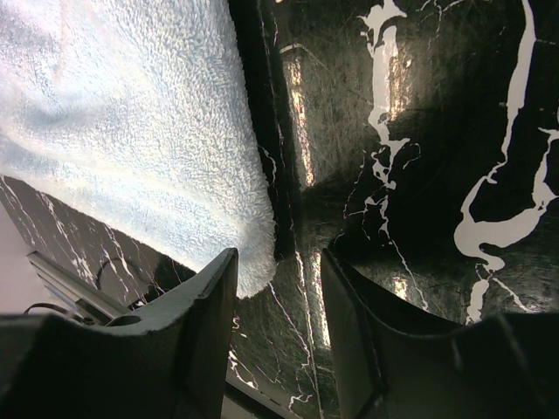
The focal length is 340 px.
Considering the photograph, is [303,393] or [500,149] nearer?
[500,149]

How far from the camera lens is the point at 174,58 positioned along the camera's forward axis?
0.401ft

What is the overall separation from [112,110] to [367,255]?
0.446ft

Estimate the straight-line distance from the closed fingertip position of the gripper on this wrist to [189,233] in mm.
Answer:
51

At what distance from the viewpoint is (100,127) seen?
17.2 centimetres

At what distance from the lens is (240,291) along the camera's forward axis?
0.608ft

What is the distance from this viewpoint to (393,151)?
11.1 cm

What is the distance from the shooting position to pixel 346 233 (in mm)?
139

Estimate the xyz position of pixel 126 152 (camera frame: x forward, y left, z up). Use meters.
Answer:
(0.166, 0.077, 0.030)

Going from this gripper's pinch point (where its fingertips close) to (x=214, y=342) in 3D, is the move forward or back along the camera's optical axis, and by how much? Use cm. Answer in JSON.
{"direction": "back", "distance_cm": 4.8}

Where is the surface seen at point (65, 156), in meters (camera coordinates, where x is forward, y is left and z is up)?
(0.209, 0.135, 0.035)

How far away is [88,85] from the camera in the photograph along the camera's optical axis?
0.544 feet

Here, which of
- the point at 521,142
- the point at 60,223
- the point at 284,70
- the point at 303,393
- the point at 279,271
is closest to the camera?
the point at 521,142

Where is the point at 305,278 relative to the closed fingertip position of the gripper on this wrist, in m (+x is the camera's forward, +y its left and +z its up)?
(0.020, -0.013, -0.013)

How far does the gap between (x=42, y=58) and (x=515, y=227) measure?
23.8cm

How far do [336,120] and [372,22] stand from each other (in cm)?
3.2

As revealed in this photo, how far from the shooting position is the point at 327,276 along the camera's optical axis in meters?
0.132

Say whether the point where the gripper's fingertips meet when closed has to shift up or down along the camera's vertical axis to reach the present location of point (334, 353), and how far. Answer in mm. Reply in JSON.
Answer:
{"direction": "down", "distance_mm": 28}

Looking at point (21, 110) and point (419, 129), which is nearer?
point (419, 129)

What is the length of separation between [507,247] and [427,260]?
0.026 metres

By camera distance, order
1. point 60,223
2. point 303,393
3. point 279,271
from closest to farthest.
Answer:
1. point 279,271
2. point 303,393
3. point 60,223

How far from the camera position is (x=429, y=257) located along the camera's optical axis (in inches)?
4.76

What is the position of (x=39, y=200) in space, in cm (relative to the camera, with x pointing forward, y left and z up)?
(39.8, 28.7, 1.5)

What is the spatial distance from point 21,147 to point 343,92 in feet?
0.863

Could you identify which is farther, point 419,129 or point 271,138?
point 271,138

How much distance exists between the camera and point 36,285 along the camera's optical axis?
648mm

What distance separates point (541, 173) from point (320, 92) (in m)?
0.069
